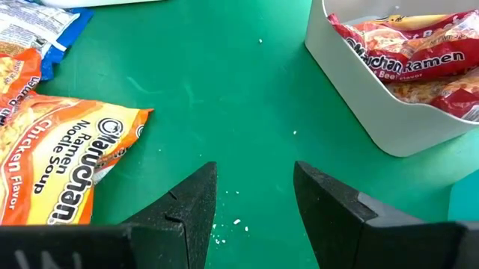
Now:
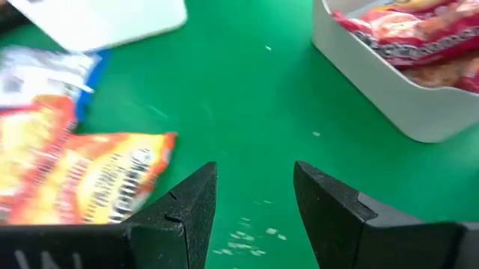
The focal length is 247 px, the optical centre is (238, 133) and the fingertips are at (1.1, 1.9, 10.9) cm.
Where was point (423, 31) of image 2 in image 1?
[409, 48]
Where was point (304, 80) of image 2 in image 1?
[290, 78]
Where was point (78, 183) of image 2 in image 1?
[34, 145]
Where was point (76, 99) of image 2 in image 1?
[45, 55]
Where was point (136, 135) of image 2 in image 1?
[107, 105]
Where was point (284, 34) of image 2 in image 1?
[277, 30]
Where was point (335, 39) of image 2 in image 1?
[327, 43]
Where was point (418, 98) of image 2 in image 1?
[397, 111]
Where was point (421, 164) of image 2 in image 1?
[389, 175]
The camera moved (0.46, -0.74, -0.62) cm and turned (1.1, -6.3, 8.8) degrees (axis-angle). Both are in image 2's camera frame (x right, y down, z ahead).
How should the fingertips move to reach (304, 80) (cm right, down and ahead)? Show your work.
Same point in image 1: (290, 78)
Lens distortion: small
With the camera's turn undone = (290, 78) rotated by (-1.1, 6.3, -8.8) degrees = (310, 72)
Disparity in y = 72 - 80 = -8 px, too small to triangulate
Estimated depth ~ 27.1 cm
Right of the camera = (x - centre x) * depth / focal length = (304 - 238) * 27.1 / 247 = 7.2 cm
Down from the camera = (y - centre y) * depth / focal length = (80 - 133) * 27.1 / 247 = -5.8 cm
From the fingertips = (right, down, depth) - fingertips = (7.2, -5.8, 27.1) - (1.1, 1.9, 10.9) = (6.1, -7.7, 16.2) cm
If I closed now, would that point be between the fingertips? no
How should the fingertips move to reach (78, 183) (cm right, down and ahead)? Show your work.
Same point in image 1: (34, 145)
Lens distortion: small
With the camera's turn undone = (34, 145) rotated by (-1.1, 6.3, -8.8) degrees = (80, 175)
Disparity in y = 175 - 183 = -8 px, too small to triangulate
Estimated depth ~ 20.2 cm
Right of the camera ~ -13.3 cm
Down from the camera ~ 4.2 cm
From the fingertips = (right, down, depth) - fingertips = (-13.3, 4.2, 20.2) - (1.1, 1.9, 10.9) = (-14.4, 2.3, 9.3) cm
If I closed now, would that point be between the fingertips? no
